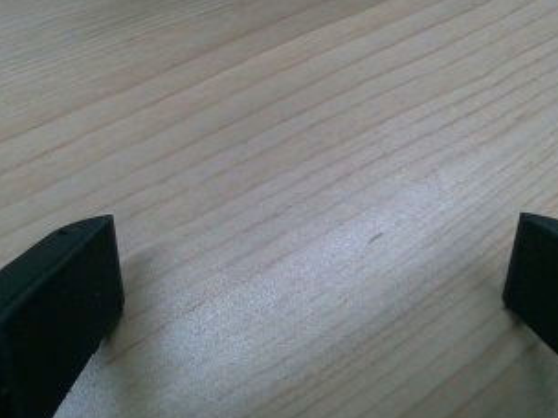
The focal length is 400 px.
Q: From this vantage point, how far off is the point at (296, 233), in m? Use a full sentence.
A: Seen from the camera, the point at (296, 233) lies at a depth of 0.130m.
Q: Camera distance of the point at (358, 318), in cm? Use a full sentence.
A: The point at (358, 318) lies at roughly 11.9cm from the camera.
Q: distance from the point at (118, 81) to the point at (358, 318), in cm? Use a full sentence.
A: A straight line from the point at (118, 81) to the point at (358, 318) would be 12.7cm long.
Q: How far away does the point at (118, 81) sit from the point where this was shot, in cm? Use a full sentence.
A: Seen from the camera, the point at (118, 81) lies at a depth of 15.7cm.
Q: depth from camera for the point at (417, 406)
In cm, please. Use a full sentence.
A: From the viewpoint of this photo, the point at (417, 406) is 10.9cm away.
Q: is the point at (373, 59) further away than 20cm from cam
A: No
